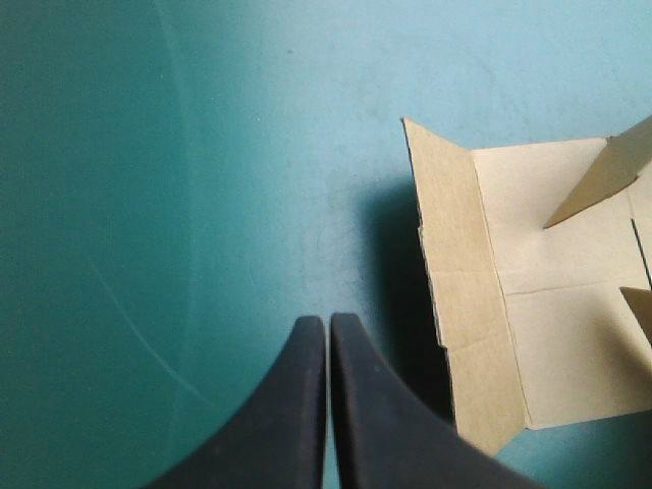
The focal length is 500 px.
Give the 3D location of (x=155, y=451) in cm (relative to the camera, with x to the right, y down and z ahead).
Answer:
(-9.1, 12.8, 28.0)

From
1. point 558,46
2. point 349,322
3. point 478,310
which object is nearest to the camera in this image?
point 349,322

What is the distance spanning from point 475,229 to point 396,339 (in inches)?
3.22

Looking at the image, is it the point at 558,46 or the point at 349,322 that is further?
the point at 558,46

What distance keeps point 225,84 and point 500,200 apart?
0.191 m

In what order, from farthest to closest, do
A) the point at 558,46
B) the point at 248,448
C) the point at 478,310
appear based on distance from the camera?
the point at 558,46, the point at 478,310, the point at 248,448

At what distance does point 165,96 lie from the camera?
1.066 feet

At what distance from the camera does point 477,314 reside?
0.874ft

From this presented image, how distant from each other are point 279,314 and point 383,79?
0.567 feet

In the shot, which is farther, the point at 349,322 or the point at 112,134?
the point at 112,134

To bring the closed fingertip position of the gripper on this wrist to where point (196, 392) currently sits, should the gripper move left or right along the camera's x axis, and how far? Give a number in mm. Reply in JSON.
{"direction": "left", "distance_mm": 73}

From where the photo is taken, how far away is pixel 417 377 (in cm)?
30.4

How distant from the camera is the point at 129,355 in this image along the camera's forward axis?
0.289 meters

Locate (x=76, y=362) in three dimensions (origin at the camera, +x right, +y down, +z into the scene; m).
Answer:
(-0.137, 0.080, 0.284)

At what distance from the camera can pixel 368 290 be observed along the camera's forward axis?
31.3 cm

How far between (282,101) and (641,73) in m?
0.262

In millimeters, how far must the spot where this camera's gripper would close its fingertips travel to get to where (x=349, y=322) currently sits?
14

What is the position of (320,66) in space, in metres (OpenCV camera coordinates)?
(-0.001, -0.104, 0.343)

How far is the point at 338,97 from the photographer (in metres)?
0.339

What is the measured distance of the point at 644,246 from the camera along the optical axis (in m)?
0.315

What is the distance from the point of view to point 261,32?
13.51 inches

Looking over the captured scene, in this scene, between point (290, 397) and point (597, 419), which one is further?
point (597, 419)

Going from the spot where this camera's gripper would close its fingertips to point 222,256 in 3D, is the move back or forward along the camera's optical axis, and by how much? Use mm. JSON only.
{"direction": "forward", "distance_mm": 187}

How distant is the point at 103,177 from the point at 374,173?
0.169 meters

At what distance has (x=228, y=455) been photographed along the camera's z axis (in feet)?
0.215

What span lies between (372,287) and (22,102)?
24.4cm

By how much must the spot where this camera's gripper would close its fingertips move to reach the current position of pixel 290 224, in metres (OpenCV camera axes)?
(-0.021, -0.028, 0.196)
